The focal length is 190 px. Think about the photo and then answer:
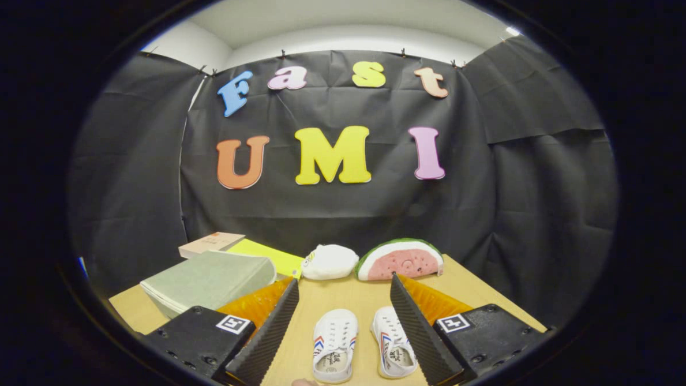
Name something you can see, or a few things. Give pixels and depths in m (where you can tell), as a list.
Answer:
- watermelon-slice plush (401, 259): 0.477 m
- white plush (330, 262): 0.494 m
- tan book (210, 244)
- grey-green fabric storage box (210, 281)
- yellow sheet (265, 255)

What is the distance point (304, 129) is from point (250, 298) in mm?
753

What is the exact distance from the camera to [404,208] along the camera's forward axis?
740 mm

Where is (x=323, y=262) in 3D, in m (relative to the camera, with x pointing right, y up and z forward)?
(-0.056, -0.223, 0.490)

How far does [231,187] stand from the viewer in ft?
2.372

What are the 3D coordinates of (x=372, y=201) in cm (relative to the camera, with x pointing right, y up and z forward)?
(11.7, -3.9, 73.7)

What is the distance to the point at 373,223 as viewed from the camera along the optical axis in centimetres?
74.2

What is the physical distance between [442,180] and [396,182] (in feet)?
0.743

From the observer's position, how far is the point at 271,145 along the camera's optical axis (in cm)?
73.4

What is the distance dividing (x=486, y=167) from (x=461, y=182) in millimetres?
197

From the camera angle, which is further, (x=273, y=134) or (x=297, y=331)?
(x=273, y=134)

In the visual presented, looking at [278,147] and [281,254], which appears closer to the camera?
[281,254]

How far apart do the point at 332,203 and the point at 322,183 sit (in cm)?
10.2

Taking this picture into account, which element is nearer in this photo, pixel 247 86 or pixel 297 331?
pixel 297 331

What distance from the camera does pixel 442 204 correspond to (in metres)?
0.743

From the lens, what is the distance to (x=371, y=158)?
73.6 cm

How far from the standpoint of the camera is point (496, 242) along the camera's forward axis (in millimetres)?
698

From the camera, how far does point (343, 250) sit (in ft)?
1.747
